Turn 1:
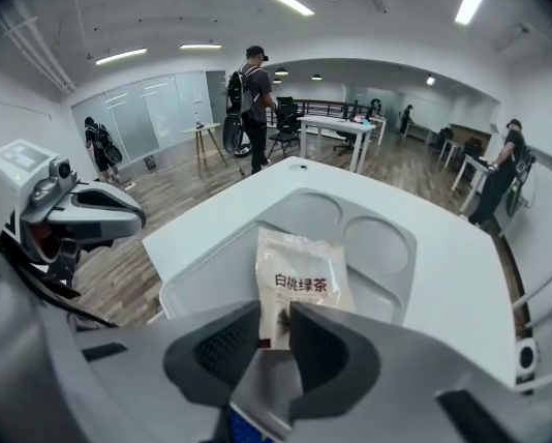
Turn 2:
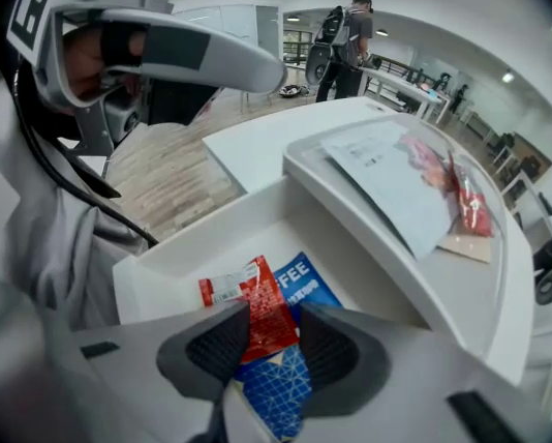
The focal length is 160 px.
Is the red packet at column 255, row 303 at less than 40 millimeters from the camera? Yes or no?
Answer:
no
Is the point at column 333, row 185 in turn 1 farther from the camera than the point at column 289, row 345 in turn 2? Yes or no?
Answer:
yes
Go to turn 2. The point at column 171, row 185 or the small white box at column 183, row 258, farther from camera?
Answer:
the point at column 171, row 185
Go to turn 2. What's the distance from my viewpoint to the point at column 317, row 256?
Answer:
about 113 millimeters
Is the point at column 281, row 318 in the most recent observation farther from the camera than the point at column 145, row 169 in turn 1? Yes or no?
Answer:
no
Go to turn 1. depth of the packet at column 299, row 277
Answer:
about 126 millimeters
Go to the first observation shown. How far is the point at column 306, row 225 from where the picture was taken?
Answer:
about 192 millimeters
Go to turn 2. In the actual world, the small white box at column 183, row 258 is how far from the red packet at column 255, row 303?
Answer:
about 58 millimeters
